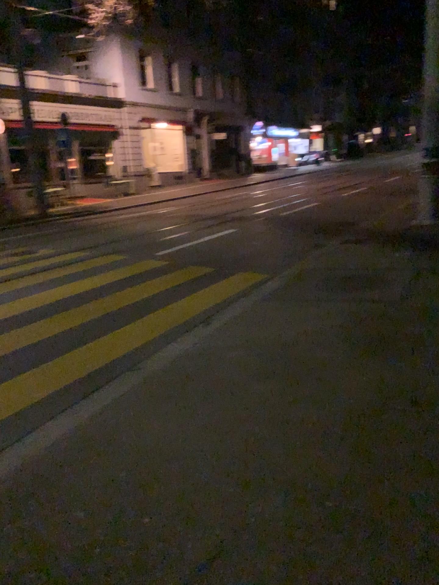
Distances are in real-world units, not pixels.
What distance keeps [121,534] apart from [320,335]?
2795 millimetres

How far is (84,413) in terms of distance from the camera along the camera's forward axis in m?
3.55

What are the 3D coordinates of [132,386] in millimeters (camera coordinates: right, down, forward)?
(-696, 811, 3941)

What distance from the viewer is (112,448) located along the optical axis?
9.91 ft

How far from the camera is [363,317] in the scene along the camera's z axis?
16.1 feet

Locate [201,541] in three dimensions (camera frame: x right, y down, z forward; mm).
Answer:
(-76, 1117, 2125)

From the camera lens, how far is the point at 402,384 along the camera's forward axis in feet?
11.4

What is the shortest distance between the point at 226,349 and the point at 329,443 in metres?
1.82

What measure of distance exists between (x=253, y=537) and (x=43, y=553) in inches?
36.5

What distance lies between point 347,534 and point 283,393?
144cm

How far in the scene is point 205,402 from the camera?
3.51m

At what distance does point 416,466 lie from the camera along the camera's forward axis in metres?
2.53

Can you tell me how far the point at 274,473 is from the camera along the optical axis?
2586mm

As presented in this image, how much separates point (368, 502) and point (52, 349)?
11.4ft

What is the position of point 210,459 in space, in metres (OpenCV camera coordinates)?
(-0.05, 0.99, 2.78)

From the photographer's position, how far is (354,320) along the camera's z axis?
488 centimetres

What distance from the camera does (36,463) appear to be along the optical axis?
9.61ft
